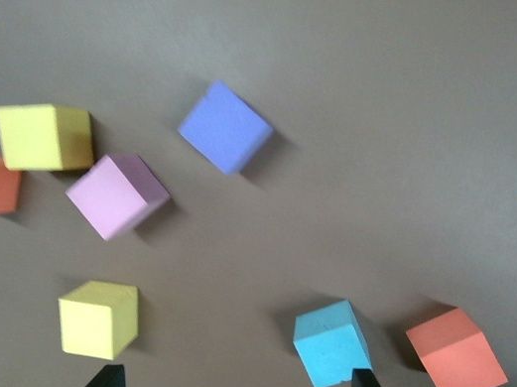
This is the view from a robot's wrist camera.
**Question:** After a 180-degree roll of the camera about its lens axis, is the purple block near (117, 193) pictured to the left or right of the blue block near (223, 128)?
**Answer:** right

**Question:** After a quarter turn to the right, which edge would the purple block near (117, 193) be closer to, the bottom or top?
**Answer:** top

**Question:** If someone pokes the left side of the yellow cube near (99, 312) from the camera's perspective, does it slide closer or farther with respect to the blue block near (223, 128)?
**Answer:** closer

**Question:** Discarding the one that sits higher in the picture, which of the purple block near (117, 193) or the yellow cube near (99, 312) is kept?
**Answer:** the yellow cube

**Question:** Is the pixel column number of the yellow cube near (99, 312) lower than that of the image's centre column?
**Answer:** yes

